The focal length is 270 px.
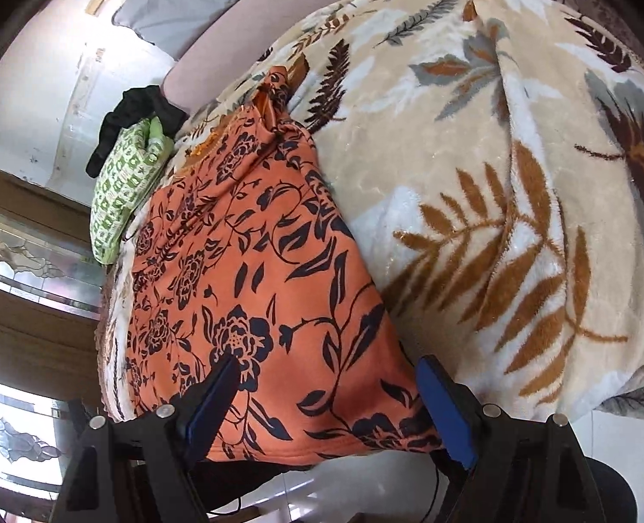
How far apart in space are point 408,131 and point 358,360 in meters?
0.16

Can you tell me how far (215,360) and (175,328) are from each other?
0.340ft

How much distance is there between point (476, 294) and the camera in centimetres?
11.9

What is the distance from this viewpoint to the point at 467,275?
0.406 feet

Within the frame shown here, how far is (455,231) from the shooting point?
0.13m

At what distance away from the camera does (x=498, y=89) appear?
129 mm

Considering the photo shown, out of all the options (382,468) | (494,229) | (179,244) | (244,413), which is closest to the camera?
(494,229)

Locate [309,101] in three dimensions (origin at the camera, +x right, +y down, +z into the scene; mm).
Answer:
(-16, -201, 288)

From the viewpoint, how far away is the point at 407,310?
141 mm

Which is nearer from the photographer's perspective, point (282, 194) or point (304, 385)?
point (304, 385)

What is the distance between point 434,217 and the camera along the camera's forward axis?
0.464 feet

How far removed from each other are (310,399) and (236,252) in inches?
5.98

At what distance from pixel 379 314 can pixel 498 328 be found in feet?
0.21

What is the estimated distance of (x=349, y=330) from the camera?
14.1cm

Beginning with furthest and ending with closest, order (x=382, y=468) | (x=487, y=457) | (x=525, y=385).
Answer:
(x=382, y=468) → (x=525, y=385) → (x=487, y=457)

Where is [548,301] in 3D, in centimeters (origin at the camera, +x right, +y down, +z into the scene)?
(10.3, 1.6, 8.7)

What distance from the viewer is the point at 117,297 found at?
63.1 cm

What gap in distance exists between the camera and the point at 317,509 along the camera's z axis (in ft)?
1.78

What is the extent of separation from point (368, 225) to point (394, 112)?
0.11 metres

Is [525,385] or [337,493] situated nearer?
[525,385]

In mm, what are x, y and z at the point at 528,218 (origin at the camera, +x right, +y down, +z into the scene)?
(100, -23, 98)

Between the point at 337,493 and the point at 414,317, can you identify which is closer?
the point at 414,317

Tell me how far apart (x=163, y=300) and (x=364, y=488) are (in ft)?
2.21
